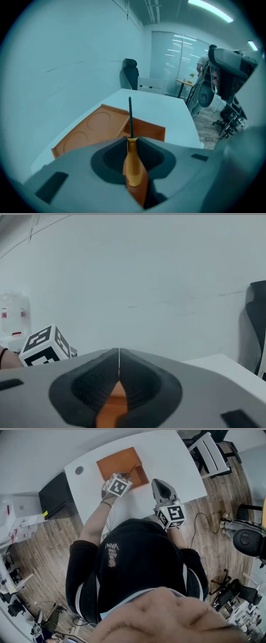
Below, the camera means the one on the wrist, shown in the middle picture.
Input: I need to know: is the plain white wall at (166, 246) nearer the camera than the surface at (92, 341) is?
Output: Yes.
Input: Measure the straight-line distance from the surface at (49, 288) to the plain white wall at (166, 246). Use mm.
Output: 1135 millimeters.
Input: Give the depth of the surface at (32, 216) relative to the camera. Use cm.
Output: 68.9 centimeters.
